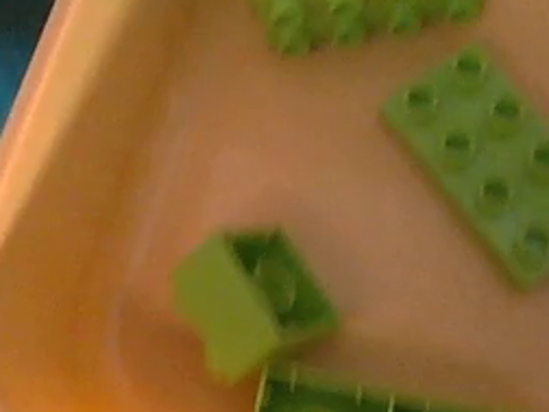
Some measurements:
Quick one: is the lime green brick at (x=245, y=291) under 6cm wide? Reply YES or NO. -> YES
If I'm looking through this camera, how far away is the lime green brick at (x=245, y=291) in cm? Just the number. -> 20.7
